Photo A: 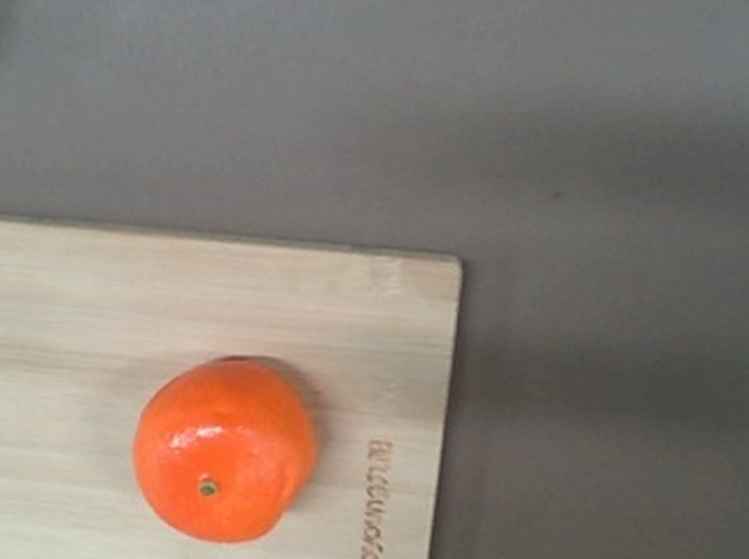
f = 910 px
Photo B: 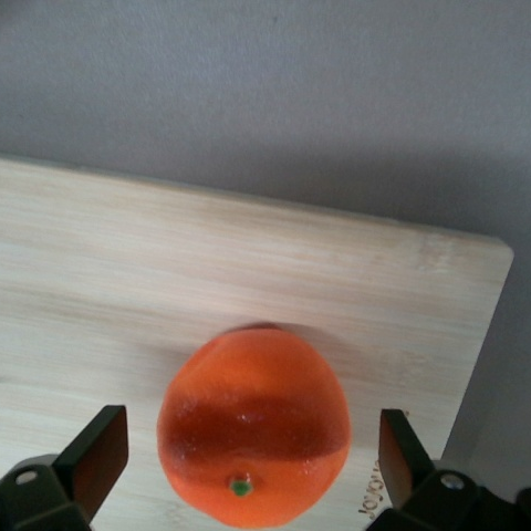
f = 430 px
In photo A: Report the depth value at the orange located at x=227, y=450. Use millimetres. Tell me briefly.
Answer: From where the picture was taken, the orange located at x=227, y=450 is about 355 mm away.
